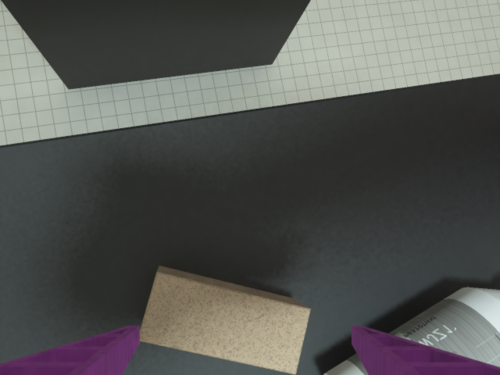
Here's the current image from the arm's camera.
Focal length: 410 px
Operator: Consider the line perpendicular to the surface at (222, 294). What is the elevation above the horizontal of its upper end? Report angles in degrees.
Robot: 89
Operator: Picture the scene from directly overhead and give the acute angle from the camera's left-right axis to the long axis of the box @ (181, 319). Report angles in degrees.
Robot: 15
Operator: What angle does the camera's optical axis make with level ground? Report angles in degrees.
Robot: 78
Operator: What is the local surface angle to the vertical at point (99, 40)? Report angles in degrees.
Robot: 0
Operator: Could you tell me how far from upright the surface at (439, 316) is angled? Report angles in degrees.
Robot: 11
